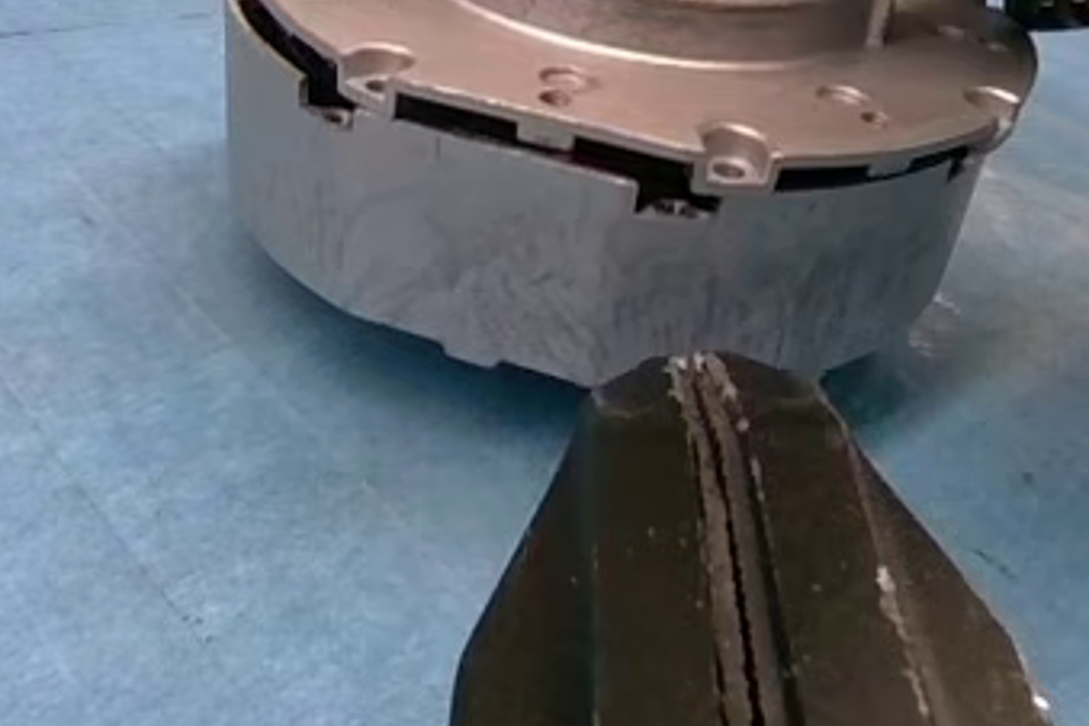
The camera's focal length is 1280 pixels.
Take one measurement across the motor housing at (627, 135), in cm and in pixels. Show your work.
Actual size ~ 7.7 cm
Endpoints: (225, 83), (973, 180)
Apparent size = sqrt((973 - 225)**2 + (180 - 83)**2) = 754 px
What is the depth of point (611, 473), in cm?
7.8
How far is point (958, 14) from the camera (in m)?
0.145
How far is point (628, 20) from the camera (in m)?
0.128
